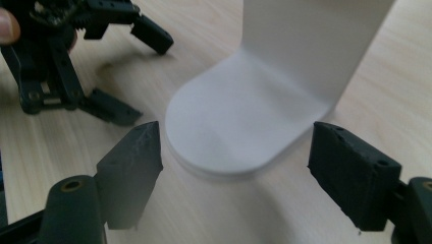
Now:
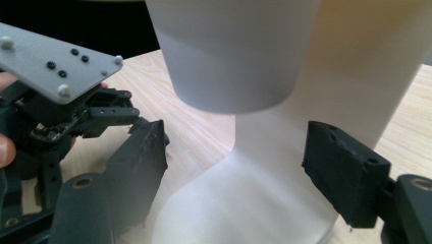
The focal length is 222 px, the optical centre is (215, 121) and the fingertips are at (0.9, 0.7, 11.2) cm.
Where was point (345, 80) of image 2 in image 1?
out of view
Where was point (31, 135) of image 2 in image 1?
[30, 17]
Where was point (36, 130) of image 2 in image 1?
[34, 11]
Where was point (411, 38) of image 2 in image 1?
out of view
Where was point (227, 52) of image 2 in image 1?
out of view
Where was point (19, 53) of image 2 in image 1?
out of view
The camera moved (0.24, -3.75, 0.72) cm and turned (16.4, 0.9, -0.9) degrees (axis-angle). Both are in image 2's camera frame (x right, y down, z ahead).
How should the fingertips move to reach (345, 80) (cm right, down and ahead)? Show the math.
In image 1: out of view, so can't triangulate
Depth ≈ 12.6 cm
Right of the camera = (x - centre x) · depth / focal length = (345 - 215) · 12.6 / 222 = 7.4 cm
Down from the camera = (y - centre y) · depth / focal length = (80 - 121) · 12.6 / 222 = -2.3 cm
Offset = (right, down, depth) - fingertips = (7.4, -2.3, 12.6) - (0.9, 0.7, 11.2) = (6.5, -3.0, 1.4) cm
Between the fingers? no
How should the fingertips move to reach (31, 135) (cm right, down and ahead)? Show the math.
In image 1: (30, 17)
Lens distortion: small
Without the rotation = (30, 17) rotated by (-16.4, -0.9, 0.9) degrees = (41, 84)
Shift in y = 84 - 135 = -51 px
Pixels from centre = 84 - 121 = -37 px
Depth = (focal length · move down - pixels from centre · move ahead) / shift = (222 · (-3.75) - (-37) · 0.72) / (-51) = (-832.5 - (-26.64)) / (-51) = -805.86 / (-51) = 15.8 cm
Right of the camera ≈ -13.3 cm
Down from the camera ≈ 1.0 cm
Offset = (right, down, depth) - fingertips = (-13.3, 1.0, 15.8) - (0.9, 0.7, 11.2) = (-14.2, 0.3, 4.6) cm
Between the fingers? no
